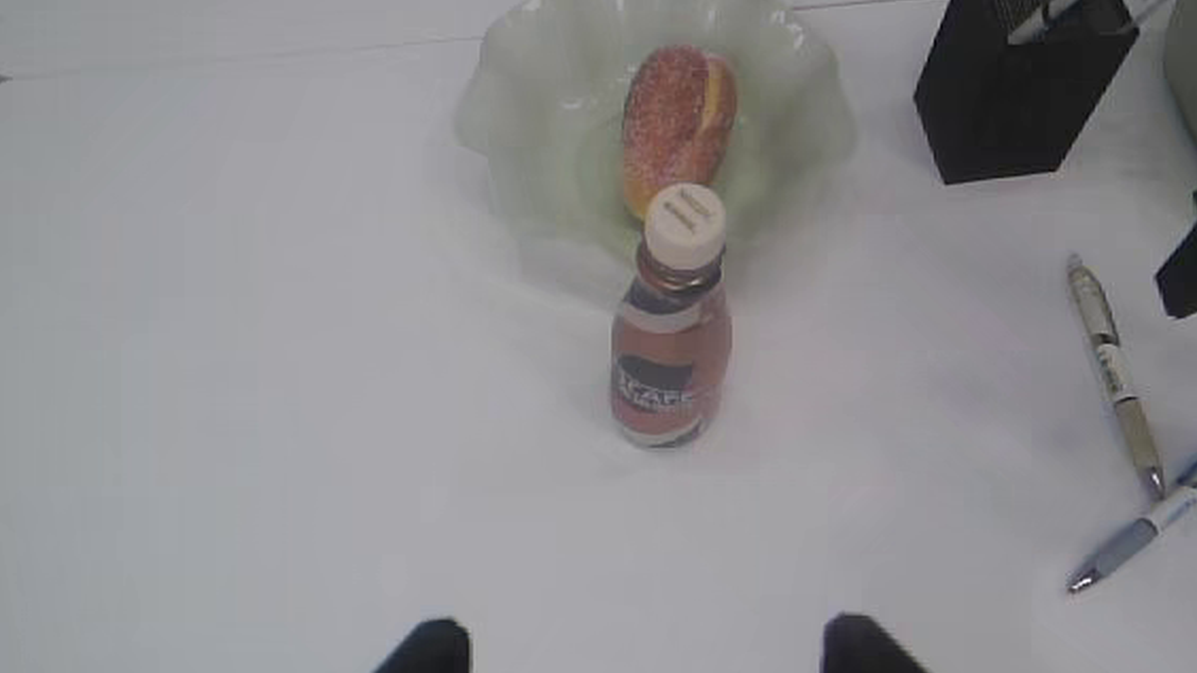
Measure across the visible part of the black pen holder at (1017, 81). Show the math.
Physical span ≈ 9.5 cm
Edges: (939, 31), (1101, 95)
Apparent span = √((1101 - 939)² + (95 - 31)²) = 174 px
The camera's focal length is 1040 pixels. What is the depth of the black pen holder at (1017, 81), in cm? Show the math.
Distance from the camera = focal length × physical span / apparent span = 1040 × 9.5 / 174 = 56.8 cm
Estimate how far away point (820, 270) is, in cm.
59.8
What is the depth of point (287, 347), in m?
0.568
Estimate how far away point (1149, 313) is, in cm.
59.0
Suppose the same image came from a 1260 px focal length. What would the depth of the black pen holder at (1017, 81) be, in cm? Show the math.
Distance from the camera = focal length × physical span / apparent span = 1260 × 9.5 / 174 = 68.8 cm
